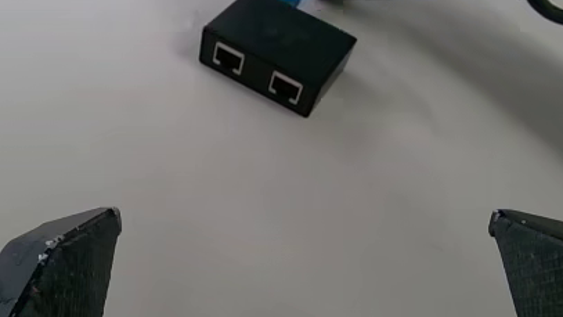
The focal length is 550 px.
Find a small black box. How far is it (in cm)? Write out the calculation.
Location: (275, 51)
Edges: (215, 17), (334, 80)
Apparent size = √((334 - 215)² + (80 - 17)²) = 135 px
Real size ≈ 5.5 cm
Depth = focal length · real size / apparent size = 550 · 5.5 / 135 = 22.4 cm
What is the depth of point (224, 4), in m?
0.254
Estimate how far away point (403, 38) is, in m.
0.266
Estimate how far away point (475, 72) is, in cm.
26.2
